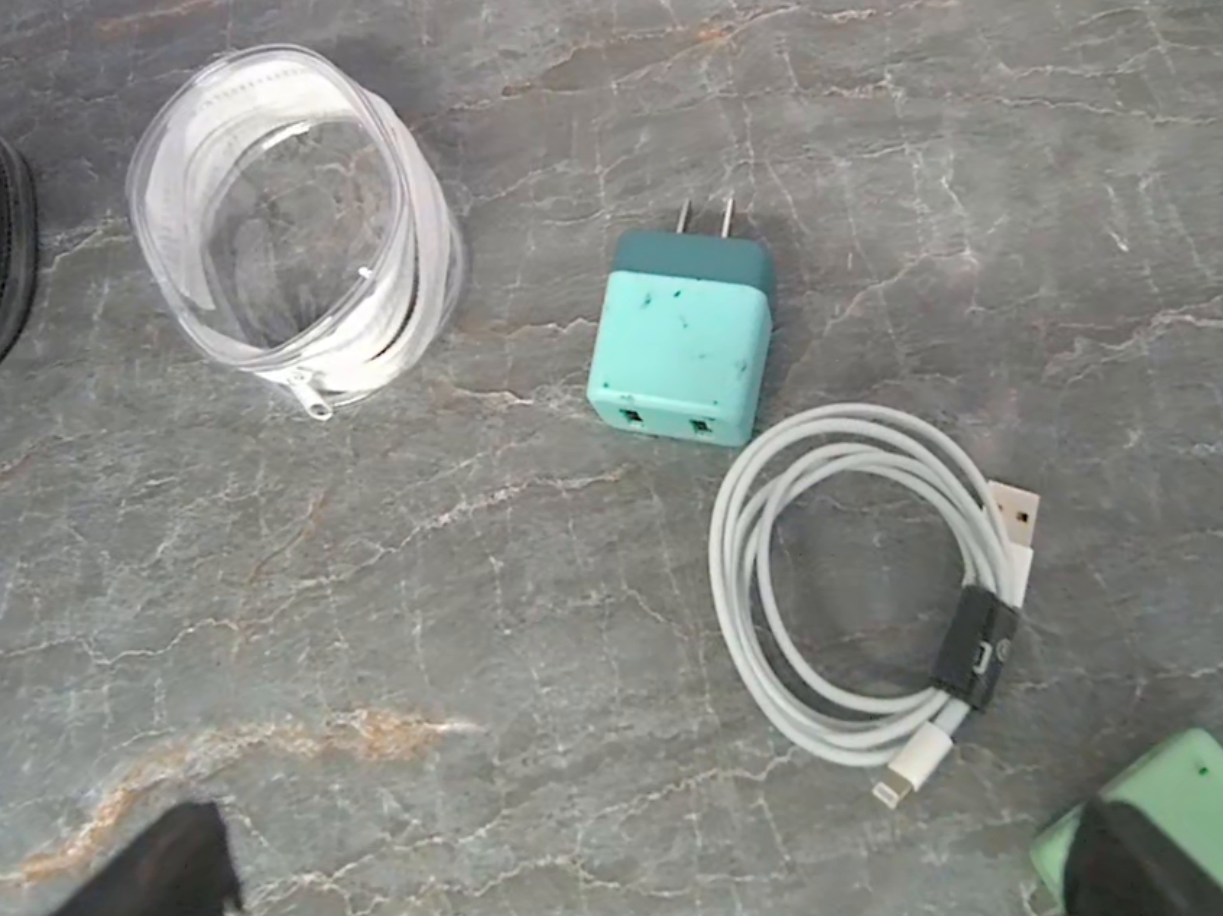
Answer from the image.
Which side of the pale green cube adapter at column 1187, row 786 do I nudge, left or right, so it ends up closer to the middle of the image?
right
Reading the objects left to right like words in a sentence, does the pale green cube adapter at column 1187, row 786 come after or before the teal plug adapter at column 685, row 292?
after
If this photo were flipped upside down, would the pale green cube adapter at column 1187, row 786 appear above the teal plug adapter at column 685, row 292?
yes
